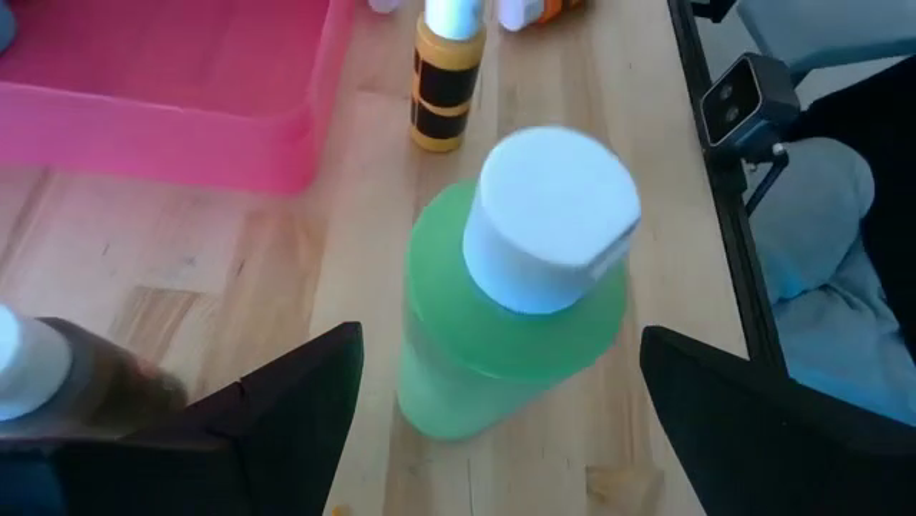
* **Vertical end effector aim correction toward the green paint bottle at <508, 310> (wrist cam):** Up.
